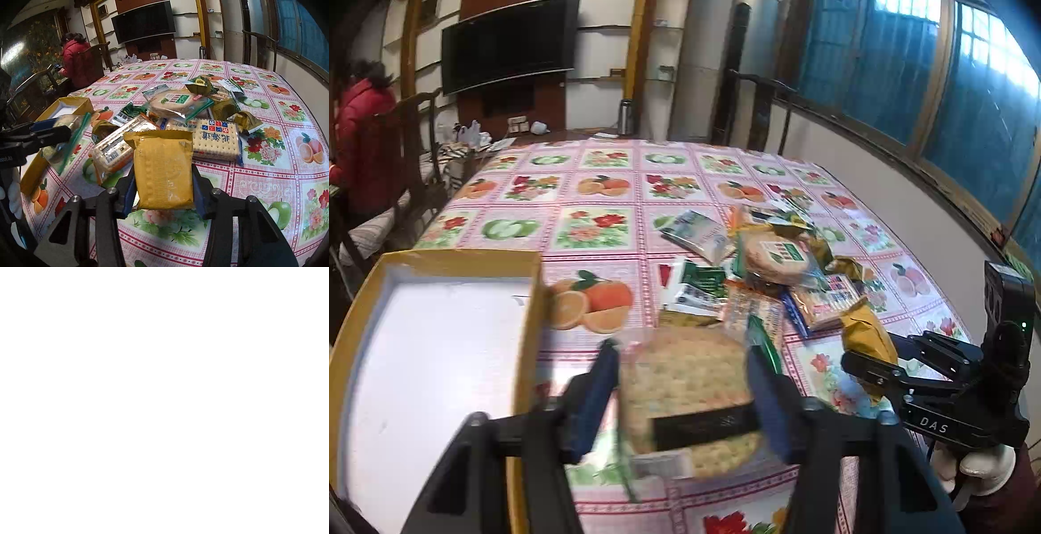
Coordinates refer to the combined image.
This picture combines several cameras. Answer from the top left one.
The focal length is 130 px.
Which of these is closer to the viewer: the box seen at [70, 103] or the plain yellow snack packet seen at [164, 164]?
the plain yellow snack packet
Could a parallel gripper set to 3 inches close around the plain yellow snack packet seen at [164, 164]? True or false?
true
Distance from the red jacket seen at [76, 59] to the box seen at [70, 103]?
43.4 inches
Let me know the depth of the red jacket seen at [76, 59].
36.8 inches
